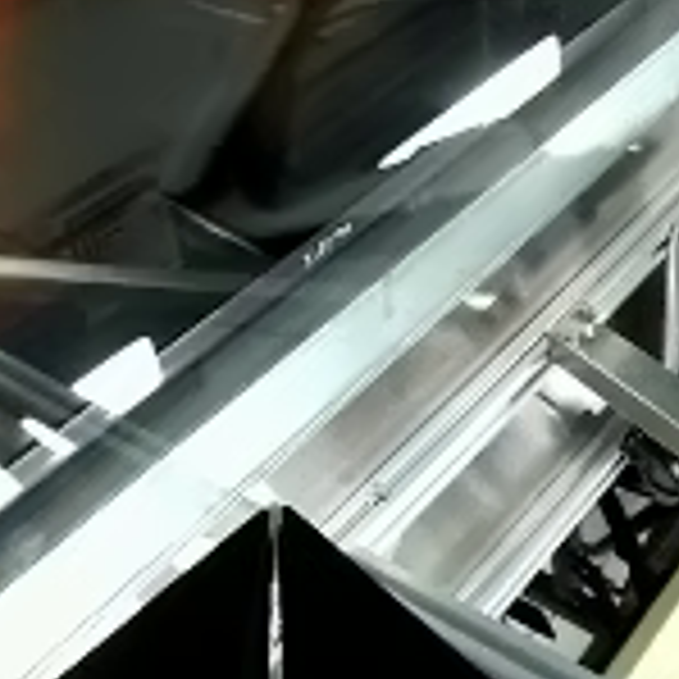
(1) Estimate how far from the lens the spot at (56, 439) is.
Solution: About 35.7 centimeters
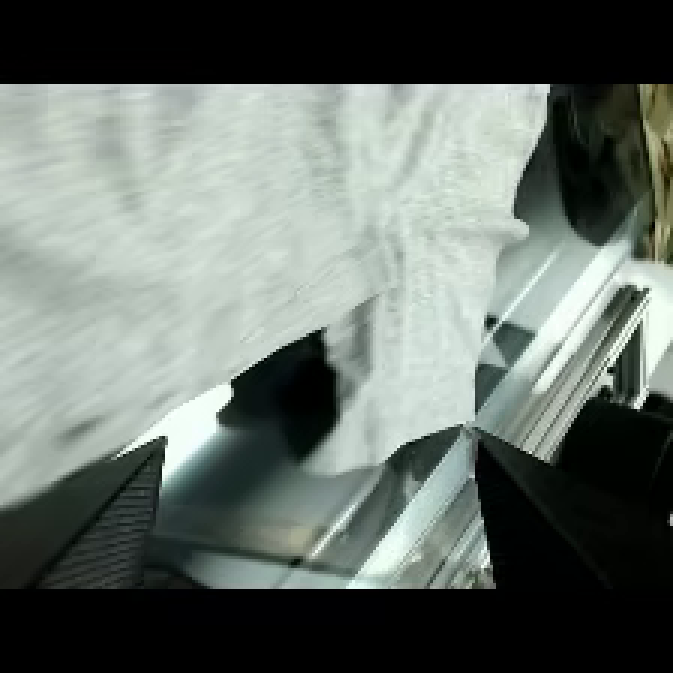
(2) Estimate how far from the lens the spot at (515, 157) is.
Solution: About 43.0 centimeters
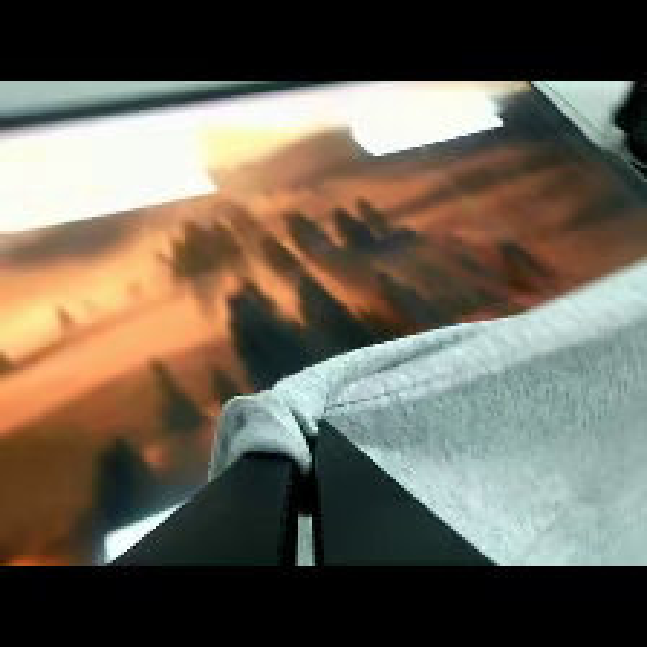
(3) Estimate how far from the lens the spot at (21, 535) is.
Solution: About 63.0 centimeters
